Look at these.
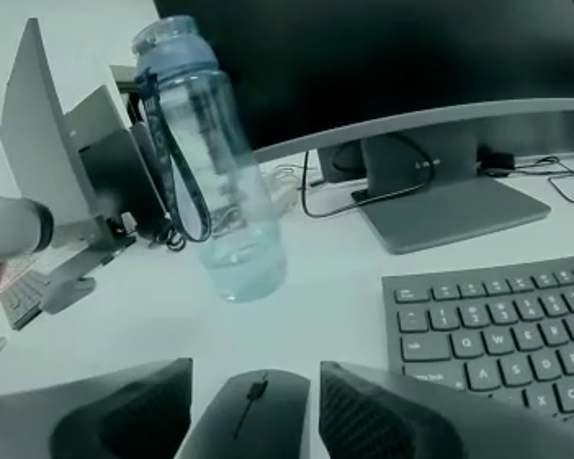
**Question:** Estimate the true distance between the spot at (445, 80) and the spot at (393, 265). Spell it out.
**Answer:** two hundred six millimetres

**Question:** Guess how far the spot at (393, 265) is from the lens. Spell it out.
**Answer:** two hundred thirty millimetres

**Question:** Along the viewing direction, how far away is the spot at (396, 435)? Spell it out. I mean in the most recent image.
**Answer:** fifty-one millimetres

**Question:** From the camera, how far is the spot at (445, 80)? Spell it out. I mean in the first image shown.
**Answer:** two hundred twenty-seven millimetres

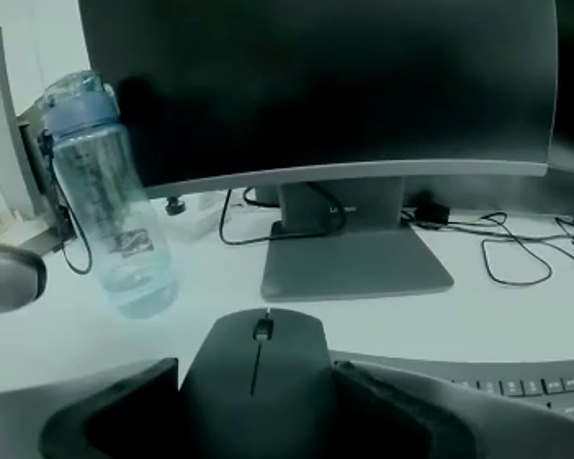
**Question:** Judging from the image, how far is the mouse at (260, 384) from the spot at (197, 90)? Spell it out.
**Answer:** two hundred fifty-four millimetres

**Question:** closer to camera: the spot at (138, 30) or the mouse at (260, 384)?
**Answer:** the mouse at (260, 384)

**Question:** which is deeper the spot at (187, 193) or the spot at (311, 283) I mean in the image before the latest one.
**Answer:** the spot at (311, 283)

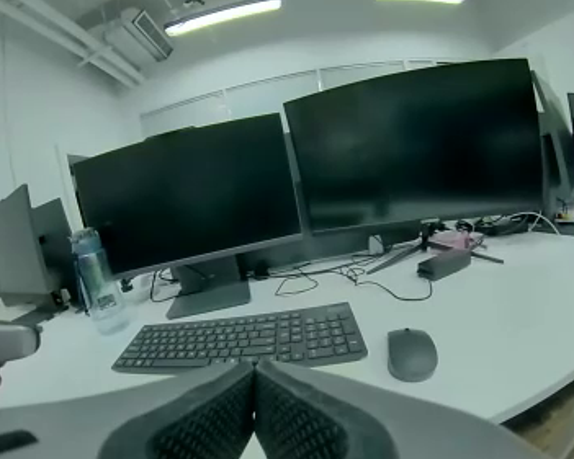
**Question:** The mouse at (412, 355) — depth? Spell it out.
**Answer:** two hundred eighty-one millimetres

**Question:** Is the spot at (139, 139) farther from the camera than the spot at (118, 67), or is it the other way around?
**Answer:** the spot at (139, 139)

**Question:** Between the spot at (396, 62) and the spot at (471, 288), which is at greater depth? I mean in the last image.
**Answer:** the spot at (396, 62)

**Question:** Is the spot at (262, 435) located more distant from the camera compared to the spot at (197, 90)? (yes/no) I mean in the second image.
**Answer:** no

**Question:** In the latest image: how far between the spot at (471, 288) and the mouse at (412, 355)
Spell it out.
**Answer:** two hundred fifty-three millimetres

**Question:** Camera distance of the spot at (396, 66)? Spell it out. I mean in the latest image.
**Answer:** two thousand eight hundred thirty-six millimetres

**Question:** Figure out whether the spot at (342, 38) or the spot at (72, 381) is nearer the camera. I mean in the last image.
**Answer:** the spot at (72, 381)

